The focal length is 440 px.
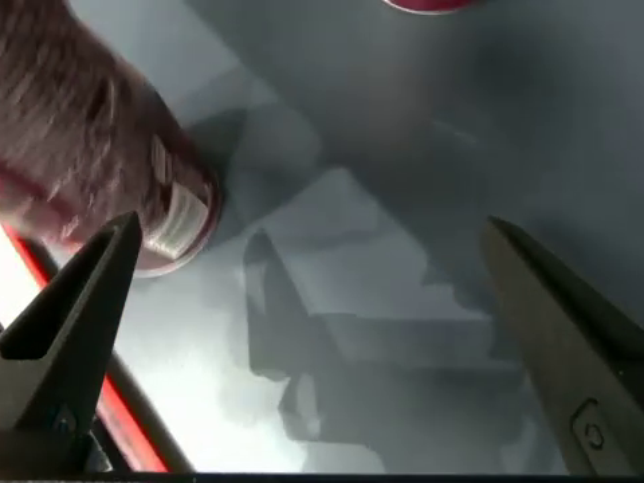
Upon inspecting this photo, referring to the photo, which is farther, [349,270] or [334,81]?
[334,81]

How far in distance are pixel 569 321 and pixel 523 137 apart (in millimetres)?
159

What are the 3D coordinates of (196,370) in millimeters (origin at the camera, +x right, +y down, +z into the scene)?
(-58, 59, 197)

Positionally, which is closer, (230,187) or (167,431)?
(167,431)

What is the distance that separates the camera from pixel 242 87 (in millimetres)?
231

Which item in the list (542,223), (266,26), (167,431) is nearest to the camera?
(167,431)

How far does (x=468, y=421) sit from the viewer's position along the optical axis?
193 mm

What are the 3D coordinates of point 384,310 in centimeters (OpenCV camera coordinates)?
(2.8, 3.1, 20.3)

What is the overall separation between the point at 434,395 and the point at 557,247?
0.089 metres

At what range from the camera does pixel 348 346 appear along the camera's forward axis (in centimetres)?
19.9

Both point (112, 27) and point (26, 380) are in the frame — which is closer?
point (26, 380)

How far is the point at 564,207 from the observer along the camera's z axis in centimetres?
21.6

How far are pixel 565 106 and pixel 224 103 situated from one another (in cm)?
17.1

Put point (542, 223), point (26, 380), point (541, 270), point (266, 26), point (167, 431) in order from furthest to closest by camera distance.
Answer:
point (266, 26), point (542, 223), point (167, 431), point (541, 270), point (26, 380)

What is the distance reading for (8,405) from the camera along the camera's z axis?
0.062 m

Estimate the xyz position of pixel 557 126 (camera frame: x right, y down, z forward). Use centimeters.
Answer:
(11.4, -5.6, 22.5)

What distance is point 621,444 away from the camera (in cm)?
7.6

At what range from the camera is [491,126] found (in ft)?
0.740

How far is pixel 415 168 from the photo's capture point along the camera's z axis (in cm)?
22.0

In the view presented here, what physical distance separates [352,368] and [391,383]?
0.018 m

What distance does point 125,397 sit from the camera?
0.195 metres

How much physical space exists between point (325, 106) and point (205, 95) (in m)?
0.064

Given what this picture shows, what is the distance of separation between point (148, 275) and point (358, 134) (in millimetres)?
126
